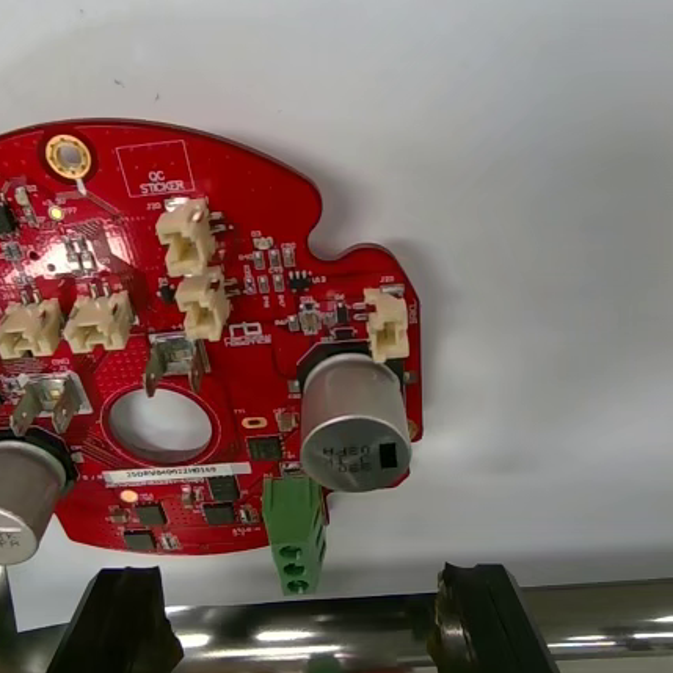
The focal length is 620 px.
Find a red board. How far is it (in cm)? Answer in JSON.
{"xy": [129, 176], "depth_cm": 8.3}
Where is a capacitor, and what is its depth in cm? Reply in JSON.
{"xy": [352, 421], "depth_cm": 8.5}
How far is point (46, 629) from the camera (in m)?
0.134
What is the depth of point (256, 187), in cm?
8.4
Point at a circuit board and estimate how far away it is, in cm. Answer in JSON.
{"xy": [66, 221], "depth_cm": 8.7}
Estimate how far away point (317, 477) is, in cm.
9.0
